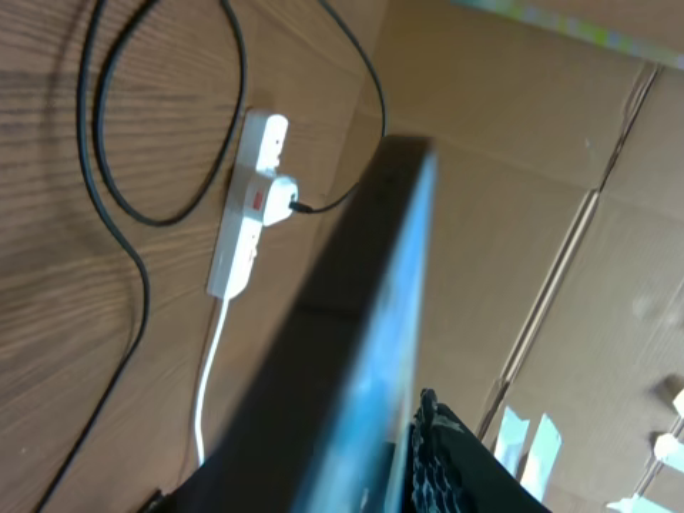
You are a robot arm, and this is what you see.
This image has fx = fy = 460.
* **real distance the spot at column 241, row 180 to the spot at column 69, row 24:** 0.236 metres
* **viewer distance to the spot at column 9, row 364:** 0.290 metres
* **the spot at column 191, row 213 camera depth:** 0.429 metres
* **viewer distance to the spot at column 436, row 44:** 0.787 metres
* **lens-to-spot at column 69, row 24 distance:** 0.244 metres
